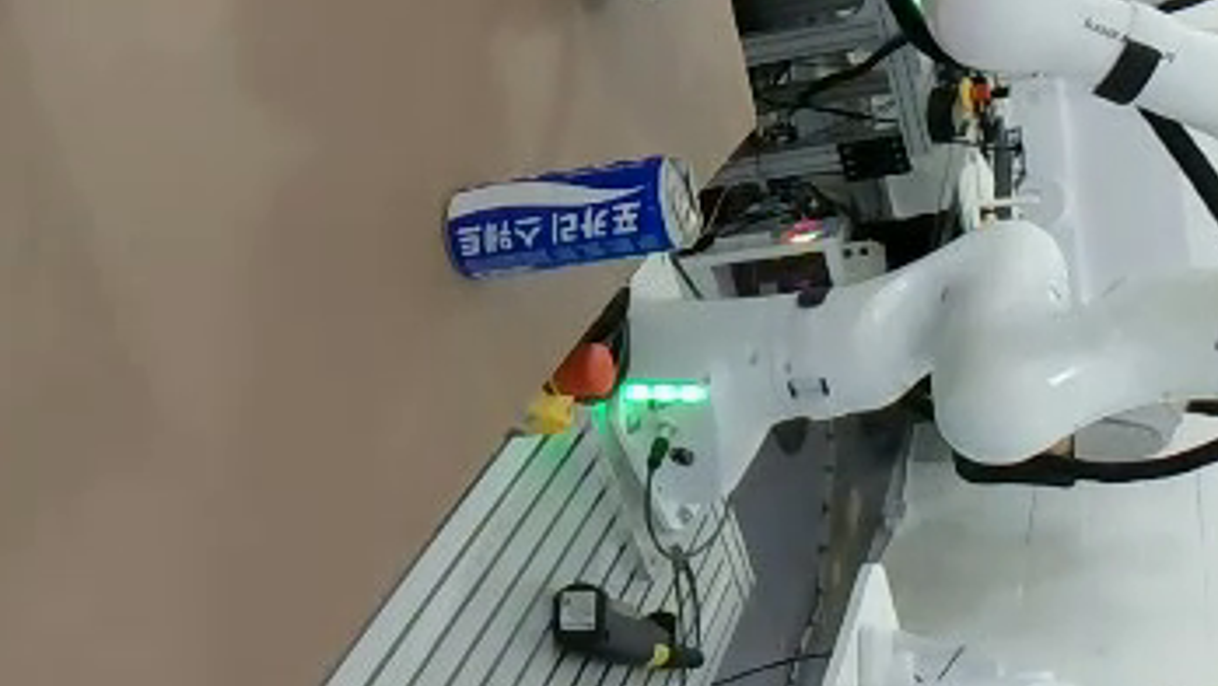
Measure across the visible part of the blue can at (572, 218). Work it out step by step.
Actual span ≈ 5.0 cm
Endpoints: (565, 174), (579, 263)
Span in pixels = sqrt((579 - 565)^2 + (263 - 174)^2) = 90 px
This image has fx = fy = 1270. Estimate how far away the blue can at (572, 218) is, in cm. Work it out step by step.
Depth = focal length * actual span / span in pixels = 1270 * 5.0 / 90 = 70.6 cm
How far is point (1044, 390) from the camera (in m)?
1.110
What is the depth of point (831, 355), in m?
1.253
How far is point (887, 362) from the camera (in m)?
1.249
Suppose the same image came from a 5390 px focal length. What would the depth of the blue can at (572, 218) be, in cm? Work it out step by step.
Depth = focal length * actual span / span in pixels = 5390 * 5.0 / 90 = 299.4 cm
